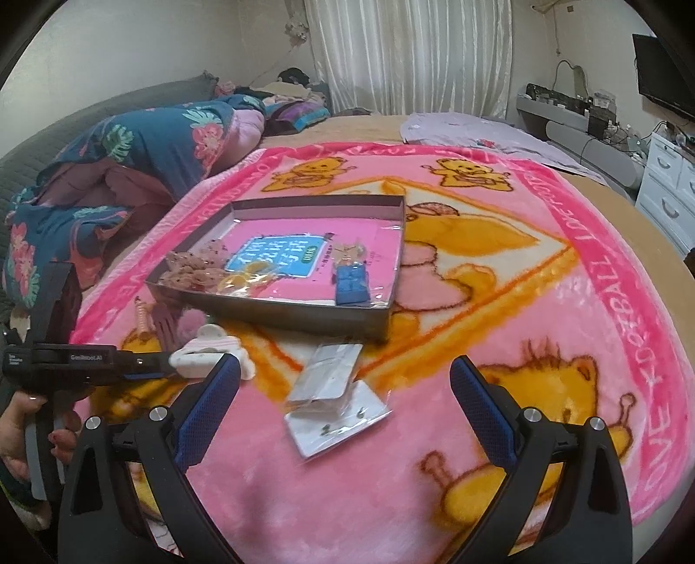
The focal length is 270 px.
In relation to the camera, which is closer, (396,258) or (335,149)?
(396,258)

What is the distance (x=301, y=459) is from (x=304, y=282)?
0.18 metres

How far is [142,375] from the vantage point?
177mm

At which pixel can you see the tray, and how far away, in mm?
[322, 315], 212 mm

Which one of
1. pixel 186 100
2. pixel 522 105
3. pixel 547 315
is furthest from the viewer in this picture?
pixel 522 105

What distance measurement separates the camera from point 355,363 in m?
0.18

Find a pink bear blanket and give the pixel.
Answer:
[543,304]

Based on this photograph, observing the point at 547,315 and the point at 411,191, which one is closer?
the point at 547,315

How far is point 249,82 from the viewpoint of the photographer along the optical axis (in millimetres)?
1969

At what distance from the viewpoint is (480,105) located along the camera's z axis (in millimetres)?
1974

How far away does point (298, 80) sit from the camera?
6.734 ft

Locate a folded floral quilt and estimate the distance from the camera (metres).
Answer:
[130,165], 0.415 metres

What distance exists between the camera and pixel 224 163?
722mm

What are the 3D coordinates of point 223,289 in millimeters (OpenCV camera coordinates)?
(-132, 5, 270)

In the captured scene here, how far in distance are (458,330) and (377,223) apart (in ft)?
0.68

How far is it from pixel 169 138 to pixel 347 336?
620mm

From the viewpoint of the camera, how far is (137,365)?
16.7cm

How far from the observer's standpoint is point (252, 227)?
16.18 inches

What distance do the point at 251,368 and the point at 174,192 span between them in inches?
20.95

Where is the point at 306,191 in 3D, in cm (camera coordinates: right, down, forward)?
(-7.4, -18.3, 49.8)
